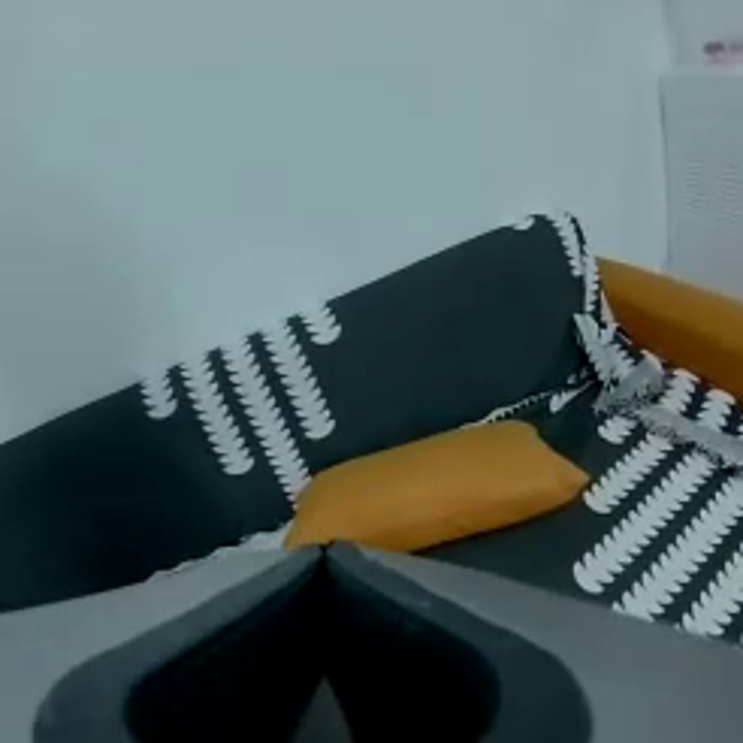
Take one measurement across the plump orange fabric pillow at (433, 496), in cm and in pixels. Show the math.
True span ≈ 12.0 cm
Edge pixels: (418, 443), (446, 539)
Apparent span = √((446 - 418)² + (539 - 443)²) = 100 px
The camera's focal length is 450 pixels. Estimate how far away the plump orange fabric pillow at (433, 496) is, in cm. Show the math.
Distance = focal length · true span / apparent span = 450 · 12.0 / 100 = 54.0 cm
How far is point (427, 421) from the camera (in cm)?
69.0
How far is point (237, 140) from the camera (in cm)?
59.0
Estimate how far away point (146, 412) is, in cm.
61.5
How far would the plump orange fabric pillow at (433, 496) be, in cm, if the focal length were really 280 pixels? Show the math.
Distance = focal length · true span / apparent span = 280 · 12.0 / 100 = 33.6 cm
